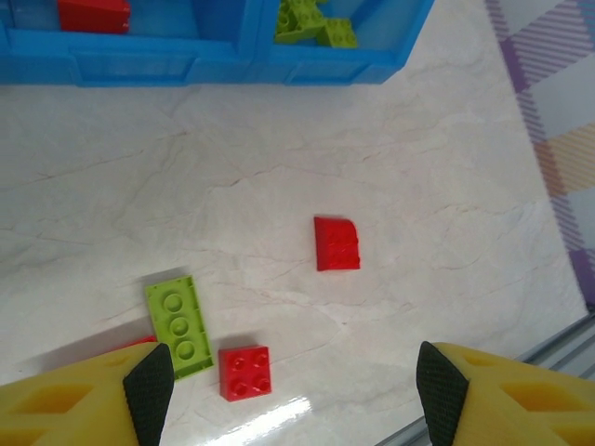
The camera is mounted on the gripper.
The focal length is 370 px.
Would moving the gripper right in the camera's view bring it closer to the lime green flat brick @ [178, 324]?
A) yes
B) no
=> B)
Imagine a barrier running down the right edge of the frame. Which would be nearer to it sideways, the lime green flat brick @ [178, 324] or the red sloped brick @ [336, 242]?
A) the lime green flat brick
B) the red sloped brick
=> B)
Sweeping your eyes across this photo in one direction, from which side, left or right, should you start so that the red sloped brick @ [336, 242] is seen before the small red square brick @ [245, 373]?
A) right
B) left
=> A)
